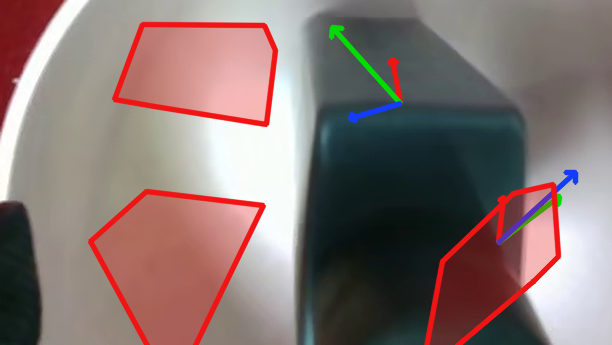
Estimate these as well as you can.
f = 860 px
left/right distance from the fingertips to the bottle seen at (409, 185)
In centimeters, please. Roughly 0.2 cm to the right for the bottle seen at (409, 185).
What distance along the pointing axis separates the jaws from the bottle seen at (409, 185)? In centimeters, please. The bottle seen at (409, 185): 1.4 cm.
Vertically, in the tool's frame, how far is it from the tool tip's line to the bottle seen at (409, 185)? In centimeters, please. 0.3 cm up in the tool frame.
